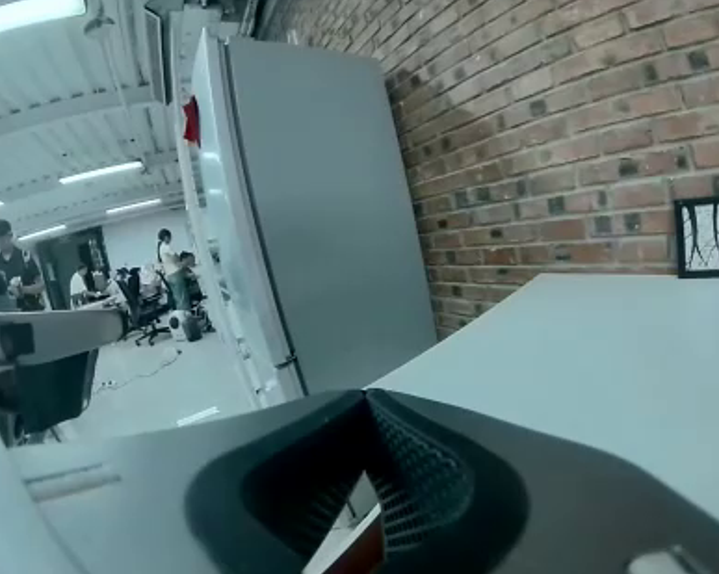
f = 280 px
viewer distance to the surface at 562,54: 0.392 m.
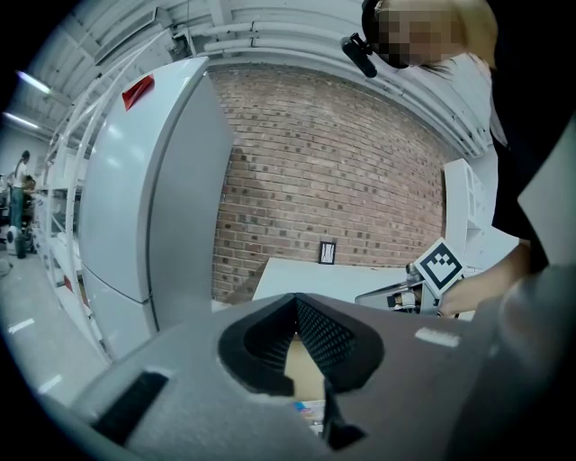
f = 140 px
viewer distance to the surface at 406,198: 0.952 m.
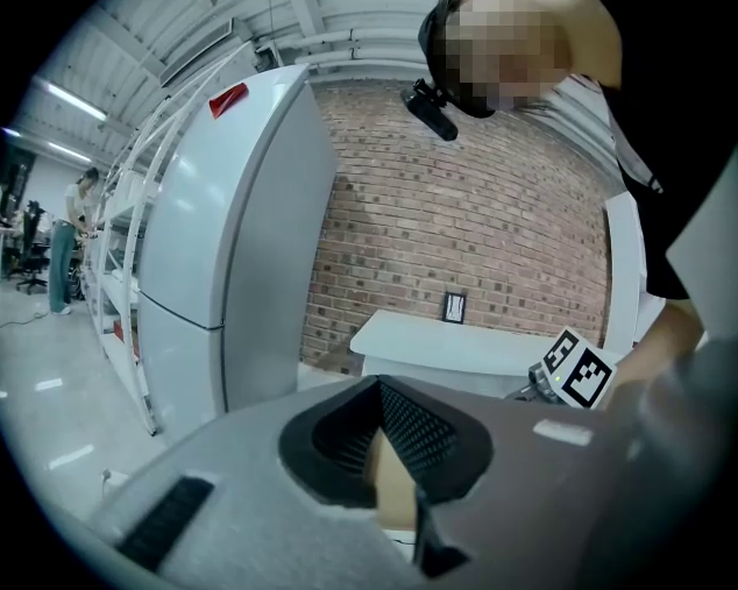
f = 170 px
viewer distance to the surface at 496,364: 0.280 m.
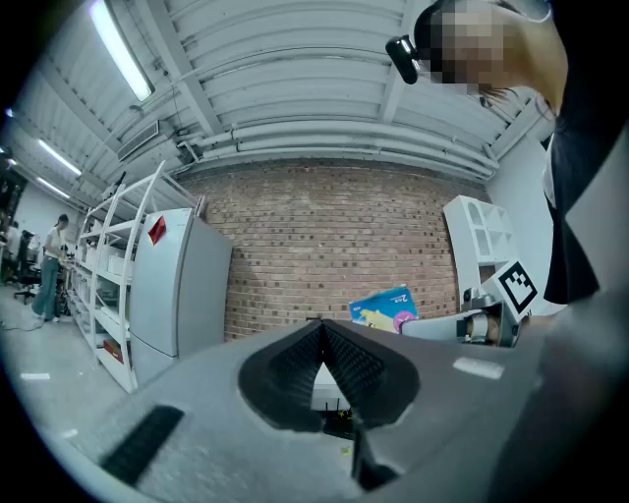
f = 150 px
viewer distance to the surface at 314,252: 1.232 m.
